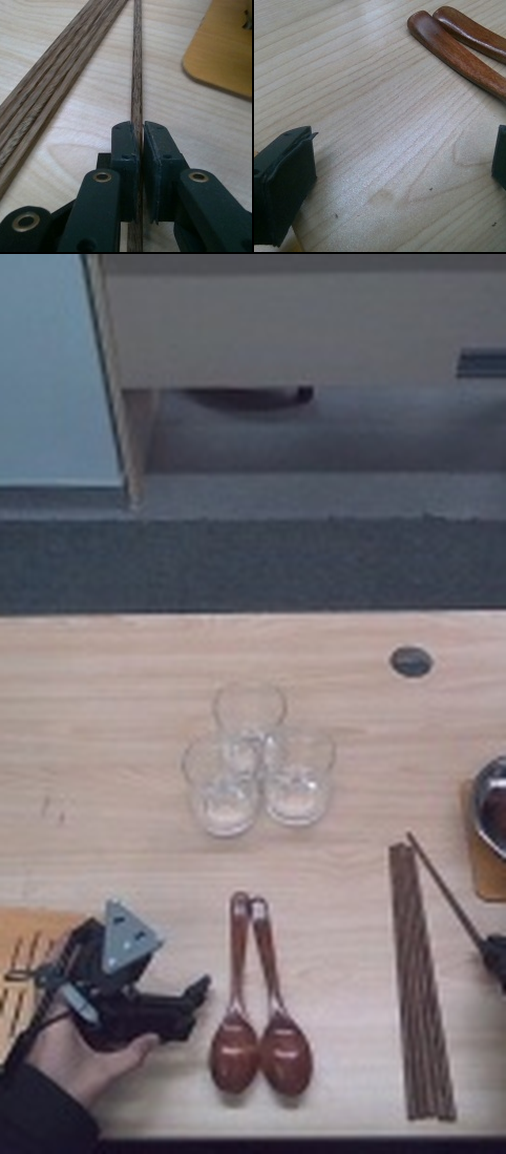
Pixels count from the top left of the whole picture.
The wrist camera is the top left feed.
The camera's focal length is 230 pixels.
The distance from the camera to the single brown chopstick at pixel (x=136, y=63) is 13.8cm.
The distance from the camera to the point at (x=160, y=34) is 14.8cm.
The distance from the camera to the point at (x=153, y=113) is 12.4cm.
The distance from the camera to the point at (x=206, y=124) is 11.9cm.
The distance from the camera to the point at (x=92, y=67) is 13.9cm.
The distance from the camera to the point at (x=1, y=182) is 11.0cm.
